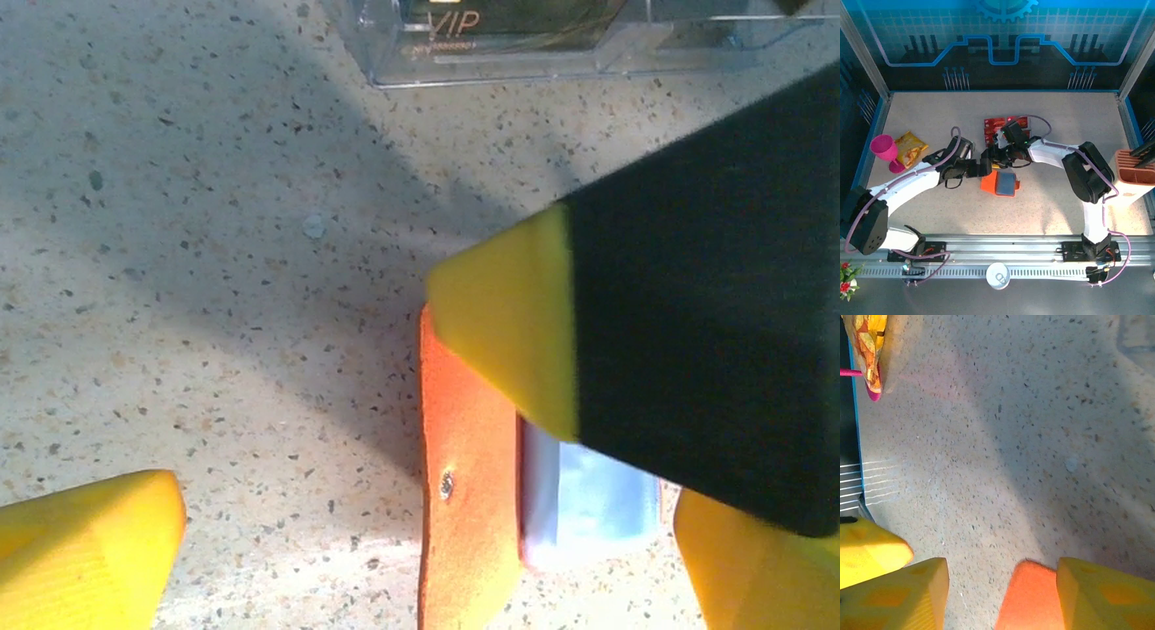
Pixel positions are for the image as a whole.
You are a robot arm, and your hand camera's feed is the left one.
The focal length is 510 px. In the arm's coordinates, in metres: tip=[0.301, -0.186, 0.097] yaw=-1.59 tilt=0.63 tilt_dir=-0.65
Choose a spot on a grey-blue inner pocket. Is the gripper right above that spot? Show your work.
Grey-blue inner pocket: pixel (591, 506)
Where the gripper would land: (327, 420)
Gap right in the picture ≈ 0.101 m
Gap up in the picture ≈ -0.038 m
Picture right, in the arm's axes = (cos(yaw), sin(yaw)) = (cos(-1.59), sin(-1.59)) = (-0.019, -1.000)
Picture up, in the arm's axes = (-sin(yaw), cos(yaw)) = (1.000, -0.019)
Move = gap right × picture right + gap up × picture up = 0.101 × (-0.019, -1.000) + (-0.038) × (1.000, -0.019) = (-0.040, -0.100) m
Target = tip + move = (0.301, -0.186) + (-0.040, -0.100) = (0.261, -0.286) m
Length of the move = √((-0.040)² + (-0.100)²) = 0.108 m
Lined up (within 0.02 m)? 0.108 ≥ 0.02, so no
